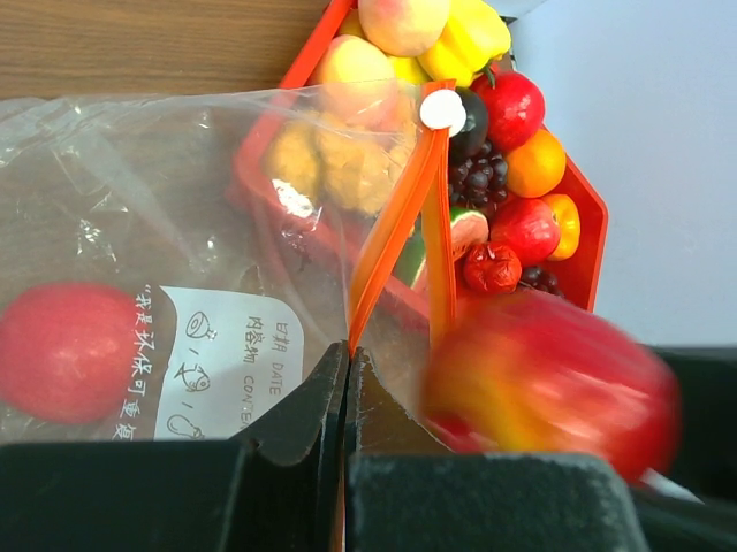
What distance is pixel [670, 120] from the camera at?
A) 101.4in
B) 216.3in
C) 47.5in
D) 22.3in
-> D
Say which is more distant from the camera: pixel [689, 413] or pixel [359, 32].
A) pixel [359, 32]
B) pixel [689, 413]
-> A
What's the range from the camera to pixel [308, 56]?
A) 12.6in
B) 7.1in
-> A
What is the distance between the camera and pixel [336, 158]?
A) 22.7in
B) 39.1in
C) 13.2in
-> C
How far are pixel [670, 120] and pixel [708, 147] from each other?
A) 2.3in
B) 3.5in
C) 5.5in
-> A
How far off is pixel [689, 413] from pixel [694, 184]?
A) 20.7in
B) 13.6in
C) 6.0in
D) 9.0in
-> A
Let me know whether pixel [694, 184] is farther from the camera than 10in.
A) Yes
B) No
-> A
